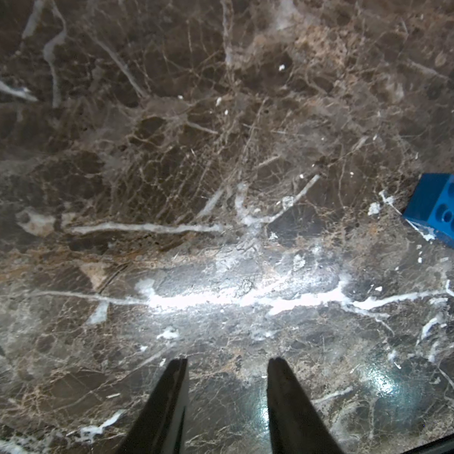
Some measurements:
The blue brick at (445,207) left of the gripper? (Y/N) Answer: N
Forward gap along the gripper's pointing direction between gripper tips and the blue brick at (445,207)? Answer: approx. 8.7 centimetres
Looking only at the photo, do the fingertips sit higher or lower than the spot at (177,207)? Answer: lower
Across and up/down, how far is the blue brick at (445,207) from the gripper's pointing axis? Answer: right by 13.9 centimetres / up by 2.6 centimetres
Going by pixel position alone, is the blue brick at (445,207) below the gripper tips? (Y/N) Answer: N
